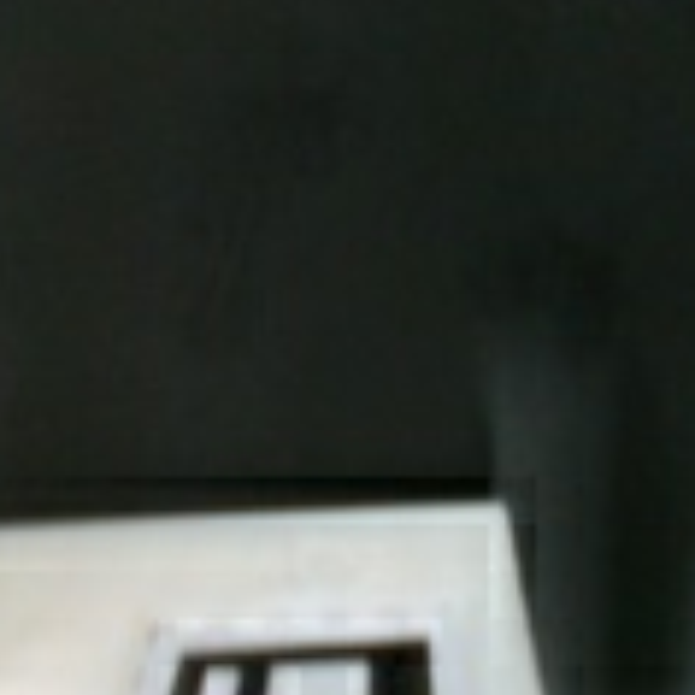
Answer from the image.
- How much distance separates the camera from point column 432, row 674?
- Estimated at 70mm.
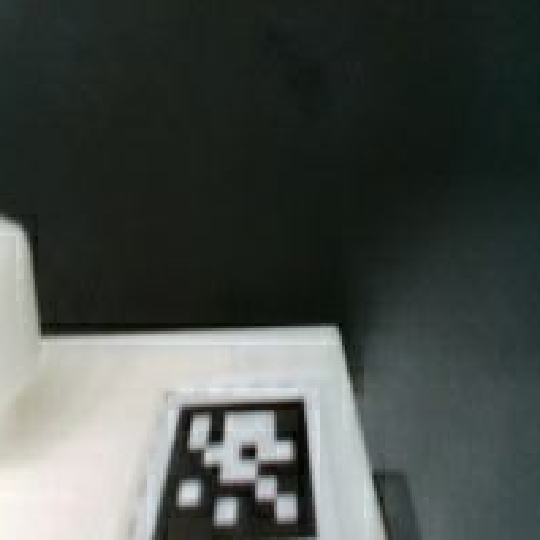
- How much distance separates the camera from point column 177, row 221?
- Estimated at 89mm.
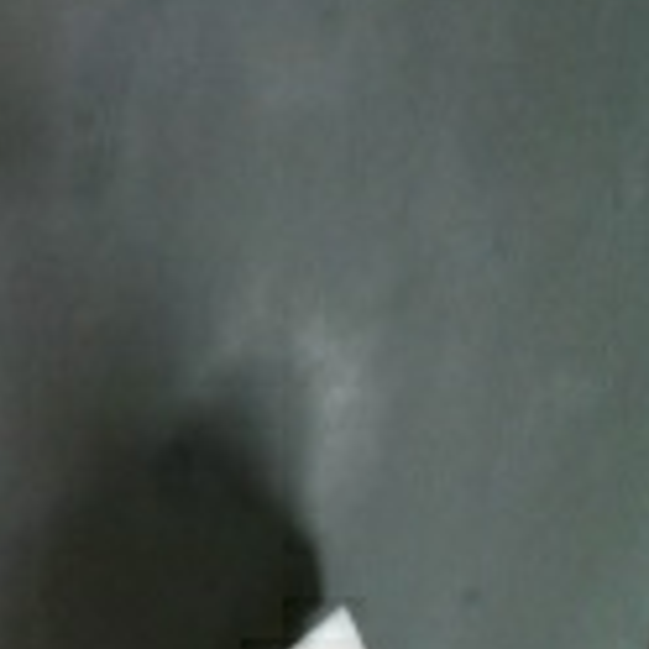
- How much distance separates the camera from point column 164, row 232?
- Estimated at 119mm.
